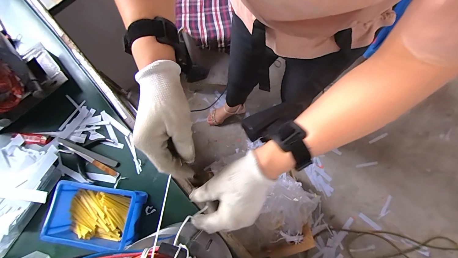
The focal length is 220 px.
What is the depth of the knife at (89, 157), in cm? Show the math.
Opposite edges: (58, 140), (116, 165)
True size across the line of sight ≈ 12.6 cm
Size in pixels = √((116 − 58)² + (165 − 140)²) = 63 px
Depth = focal length × true size ÷ size in pixels = 220 × 12.6 ÷ 63 = 44.0 cm
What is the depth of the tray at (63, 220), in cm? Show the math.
Opposite edges: (45, 218), (136, 236)
True size across the line of sight ≈ 16.2 cm
Size in pixels = √((136 − 45)² + (236 − 218)²) = 93 px
Depth = focal length × true size ÷ size in pixels = 220 × 16.2 ÷ 93 = 38.3 cm
